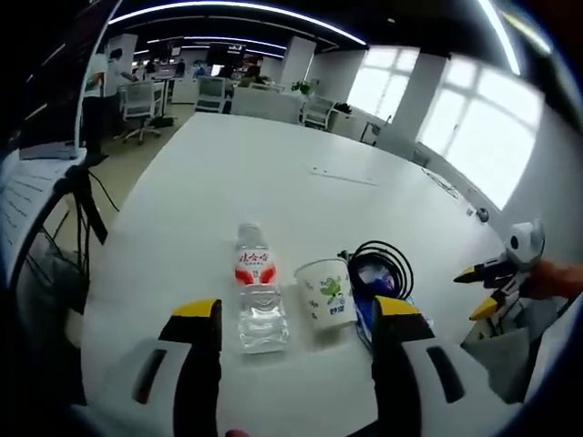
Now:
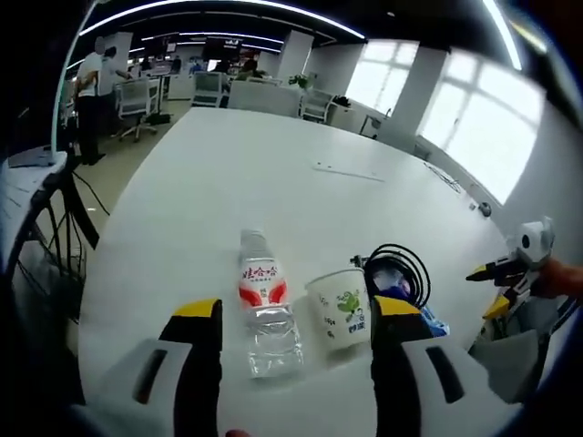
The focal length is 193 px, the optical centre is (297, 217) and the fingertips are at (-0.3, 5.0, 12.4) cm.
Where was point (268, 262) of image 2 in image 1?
[261, 250]
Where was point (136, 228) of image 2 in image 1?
[143, 223]
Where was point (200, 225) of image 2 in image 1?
[203, 220]
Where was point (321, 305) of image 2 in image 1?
[306, 289]
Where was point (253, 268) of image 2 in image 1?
[248, 253]
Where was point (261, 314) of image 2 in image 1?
[253, 294]
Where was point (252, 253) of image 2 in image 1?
[248, 242]
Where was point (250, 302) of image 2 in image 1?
[244, 281]
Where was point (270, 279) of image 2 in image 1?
[262, 263]
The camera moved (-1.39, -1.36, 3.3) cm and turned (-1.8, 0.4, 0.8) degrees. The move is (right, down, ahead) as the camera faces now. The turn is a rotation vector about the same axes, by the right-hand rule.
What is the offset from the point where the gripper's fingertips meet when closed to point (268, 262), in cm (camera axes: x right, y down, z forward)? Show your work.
Match in image 1: (261, 250)
Lens distortion: small
Corrected for the turn = (261, 250) rotated by (1.8, -0.4, -0.8) degrees = (260, 244)
Parallax in y = 244 - 262 = -18 px
Pixels from centre = 244 - 217 = 27 px
Depth = (focal length · move down - pixels from centre · move ahead) / parallax = (193 · (-1.36) - 27 · 3.3) / (-18) = (-262.48 - 89.1) / (-18) = -351.58 / (-18) = 19.5 cm
Right of the camera ≈ -3.0 cm
Down from the camera ≈ 4.7 cm
Offset = (right, down, depth) - fingertips = (-3.0, 4.7, 19.5) - (-0.3, 5.0, 12.4) = (-2.7, -0.3, 7.1) cm
Between the fingers? no
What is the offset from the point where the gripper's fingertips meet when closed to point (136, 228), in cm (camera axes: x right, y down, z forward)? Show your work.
Match in image 1: (143, 223)
Lens distortion: too large to triangulate
Depth ≈ 21.3 cm
Right of the camera ≈ -24.2 cm
Down from the camera ≈ 1.7 cm
Offset = (right, down, depth) - fingertips = (-24.2, 1.7, 21.3) - (-0.3, 5.0, 12.4) = (-23.9, -3.3, 8.9) cm
Between the fingers? no
